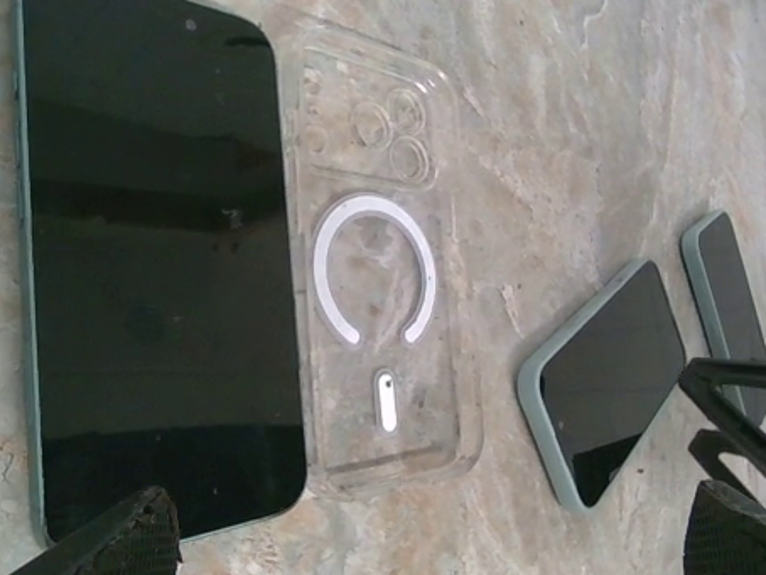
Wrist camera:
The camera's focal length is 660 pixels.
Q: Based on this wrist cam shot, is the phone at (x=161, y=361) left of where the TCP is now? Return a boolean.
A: True
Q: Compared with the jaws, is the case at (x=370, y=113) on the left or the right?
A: Left
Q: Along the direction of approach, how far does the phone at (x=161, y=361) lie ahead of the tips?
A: 7.0 cm
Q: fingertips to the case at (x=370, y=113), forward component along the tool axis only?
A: 17.7 cm
